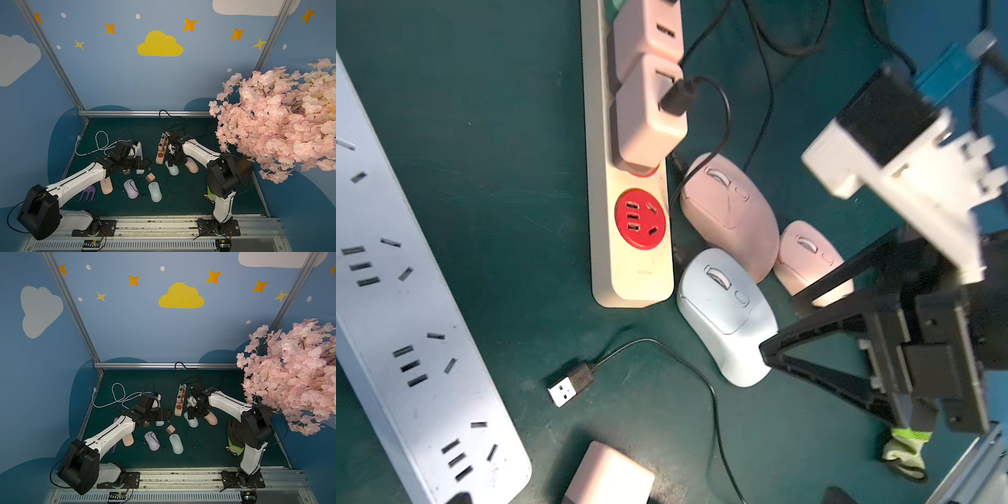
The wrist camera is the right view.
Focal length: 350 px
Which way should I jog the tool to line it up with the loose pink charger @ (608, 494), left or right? left
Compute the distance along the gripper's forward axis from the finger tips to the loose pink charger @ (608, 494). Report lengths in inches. 2.4
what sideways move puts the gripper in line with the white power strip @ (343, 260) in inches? 4.7 to the left
